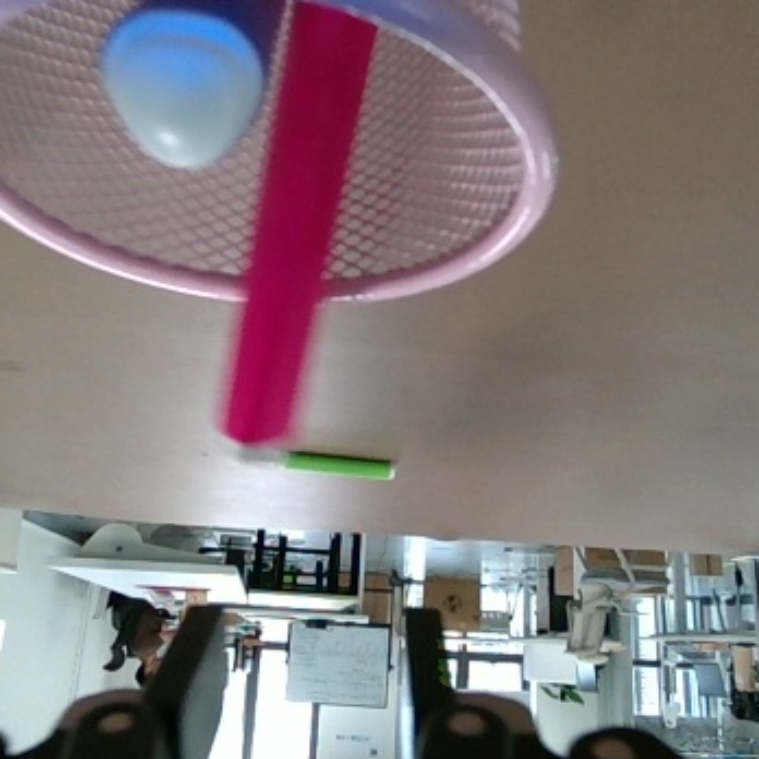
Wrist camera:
Input: Which way and how far, horizontally and vertically, to line the fingers up with the magenta-pink pen at [299, 219] in m? Digits only. Positive means left and down.
Output: (0.002, -0.084)
Input: Give me the side offset to the purple pen at [186, 70], measured from the fingertips. (Unit: m) Digits only. Positive means left.
Output: 0.013
Input: Report fingertip-to-holder at [435, 153] range. (Unit: m) Digits only.
Output: 0.098
Input: Along the gripper frame's vertical axis, how far is the purple pen at [186, 70] from where the gripper points in m? Digits only. Count down as positive.
Output: -0.101
